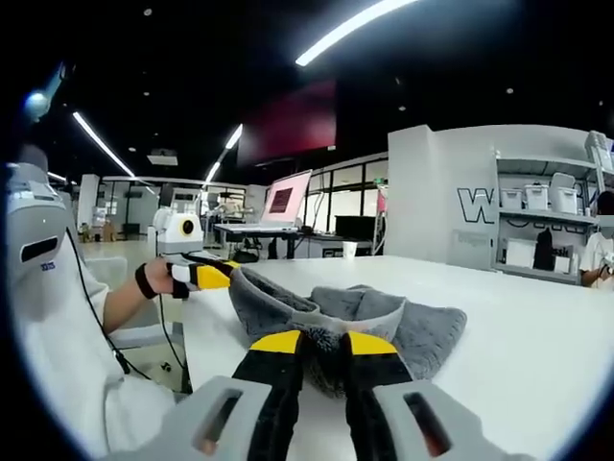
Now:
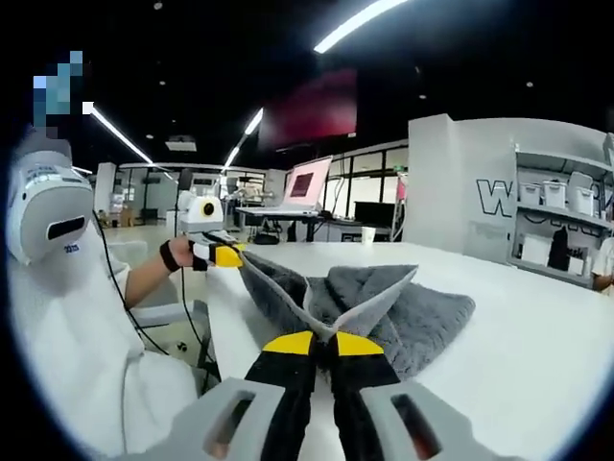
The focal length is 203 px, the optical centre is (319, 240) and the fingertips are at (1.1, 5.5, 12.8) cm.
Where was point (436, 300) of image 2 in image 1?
[427, 315]
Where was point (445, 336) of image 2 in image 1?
[440, 354]
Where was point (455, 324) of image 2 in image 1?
[448, 339]
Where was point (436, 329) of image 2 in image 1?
[431, 348]
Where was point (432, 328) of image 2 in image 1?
[426, 348]
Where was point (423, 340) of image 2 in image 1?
[418, 360]
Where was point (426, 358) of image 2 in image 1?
[424, 378]
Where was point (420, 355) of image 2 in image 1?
[418, 376]
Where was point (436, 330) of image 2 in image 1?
[430, 349]
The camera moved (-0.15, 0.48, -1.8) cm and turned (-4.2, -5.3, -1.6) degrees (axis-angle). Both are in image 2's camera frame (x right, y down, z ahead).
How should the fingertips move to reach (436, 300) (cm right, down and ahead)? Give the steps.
In image 1: (427, 315)
Lens distortion: too large to triangulate
Depth ≈ 27.8 cm
Right of the camera ≈ 19.0 cm
Down from the camera ≈ 9.6 cm
Offset = (right, down, depth) − fingertips = (19.0, 9.6, 27.8) − (1.1, 5.5, 12.8) = (17.9, 4.1, 15.0) cm
Between the fingers? no
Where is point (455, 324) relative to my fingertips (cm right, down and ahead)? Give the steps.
In image 1: (448, 339)
Lens distortion: too large to triangulate
Depth ≈ 20.9 cm
Right of the camera ≈ 18.1 cm
Down from the camera ≈ 11.2 cm
Offset = (right, down, depth) − fingertips = (18.1, 11.2, 20.9) − (1.1, 5.5, 12.8) = (17.0, 5.7, 8.1) cm
Between the fingers? no
